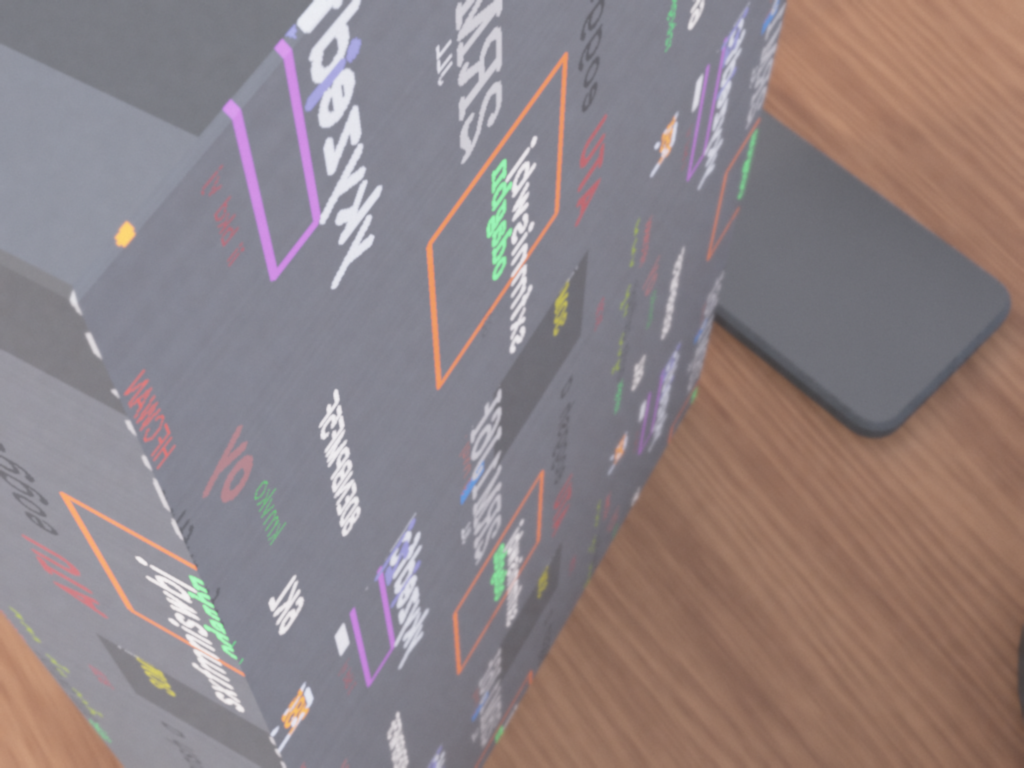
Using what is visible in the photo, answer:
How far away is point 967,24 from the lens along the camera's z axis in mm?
525

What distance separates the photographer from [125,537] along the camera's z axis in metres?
0.159

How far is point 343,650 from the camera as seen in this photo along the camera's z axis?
219 millimetres

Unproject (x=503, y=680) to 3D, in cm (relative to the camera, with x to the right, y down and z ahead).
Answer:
(-0.2, 7.2, 36.0)

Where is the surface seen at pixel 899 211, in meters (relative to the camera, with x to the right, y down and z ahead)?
(0.123, -0.055, 0.474)

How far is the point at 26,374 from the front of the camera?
13.1cm

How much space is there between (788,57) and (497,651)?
26.9 cm

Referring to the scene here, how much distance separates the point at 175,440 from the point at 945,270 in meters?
0.368

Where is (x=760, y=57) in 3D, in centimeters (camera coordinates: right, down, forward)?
(5.1, -6.7, 30.6)

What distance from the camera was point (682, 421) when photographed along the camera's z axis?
445 mm

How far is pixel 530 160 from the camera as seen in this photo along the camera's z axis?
0.196 m

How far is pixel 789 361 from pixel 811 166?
7.5cm

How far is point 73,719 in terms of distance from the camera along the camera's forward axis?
0.398 m

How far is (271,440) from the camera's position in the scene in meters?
0.157

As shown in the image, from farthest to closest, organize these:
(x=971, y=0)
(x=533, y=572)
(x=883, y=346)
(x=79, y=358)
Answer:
1. (x=971, y=0)
2. (x=883, y=346)
3. (x=533, y=572)
4. (x=79, y=358)

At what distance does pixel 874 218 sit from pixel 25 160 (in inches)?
15.31

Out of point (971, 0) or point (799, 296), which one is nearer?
point (799, 296)

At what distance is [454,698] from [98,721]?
0.240ft

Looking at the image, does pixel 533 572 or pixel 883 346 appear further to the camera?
pixel 883 346

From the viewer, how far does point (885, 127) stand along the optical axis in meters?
0.501

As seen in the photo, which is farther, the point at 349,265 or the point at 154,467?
the point at 349,265

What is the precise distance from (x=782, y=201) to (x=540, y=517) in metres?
0.202

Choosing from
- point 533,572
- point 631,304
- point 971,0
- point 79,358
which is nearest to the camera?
point 79,358
